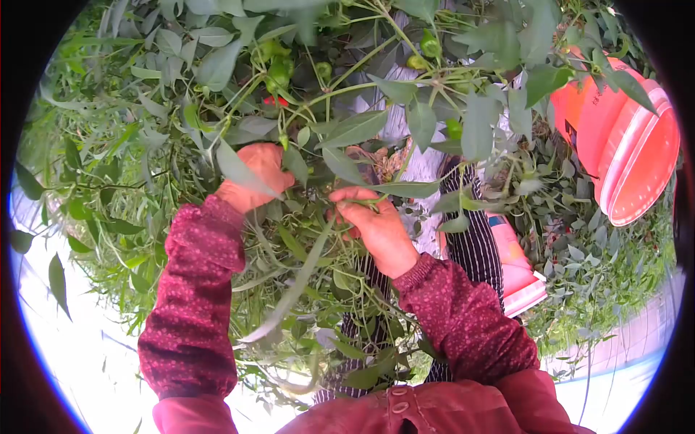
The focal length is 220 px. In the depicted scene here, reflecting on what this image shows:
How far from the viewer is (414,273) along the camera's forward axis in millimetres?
238

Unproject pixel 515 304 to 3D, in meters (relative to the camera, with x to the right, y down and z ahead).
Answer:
(0.416, 0.216, 0.419)

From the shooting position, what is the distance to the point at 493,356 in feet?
0.602

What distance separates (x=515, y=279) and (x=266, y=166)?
0.639m

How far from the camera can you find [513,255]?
0.492m

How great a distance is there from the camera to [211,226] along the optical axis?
196 millimetres

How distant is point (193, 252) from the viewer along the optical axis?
188mm

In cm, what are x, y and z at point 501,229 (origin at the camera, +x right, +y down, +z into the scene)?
(45.0, 3.2, 55.7)

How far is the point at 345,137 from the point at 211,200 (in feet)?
0.552

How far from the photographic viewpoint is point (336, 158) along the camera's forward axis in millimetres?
191

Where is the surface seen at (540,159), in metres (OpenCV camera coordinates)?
(0.593, -0.185, 0.489)

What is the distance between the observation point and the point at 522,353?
16.5 centimetres

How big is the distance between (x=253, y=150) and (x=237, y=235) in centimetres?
10.5

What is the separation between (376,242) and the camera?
24.4 cm

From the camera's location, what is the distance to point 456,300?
8.65 inches
